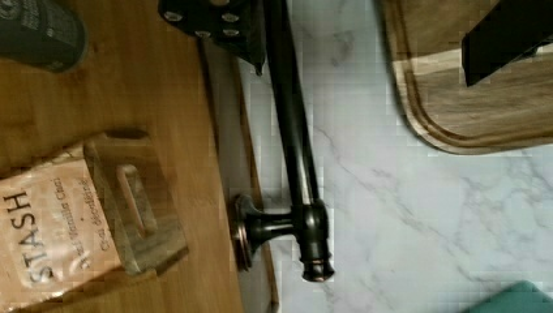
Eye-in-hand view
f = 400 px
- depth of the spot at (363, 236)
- 36.4 cm
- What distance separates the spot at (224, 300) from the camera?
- 25.1 cm
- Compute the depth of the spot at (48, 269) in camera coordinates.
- 20.9 cm
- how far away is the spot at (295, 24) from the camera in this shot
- 36.2 cm
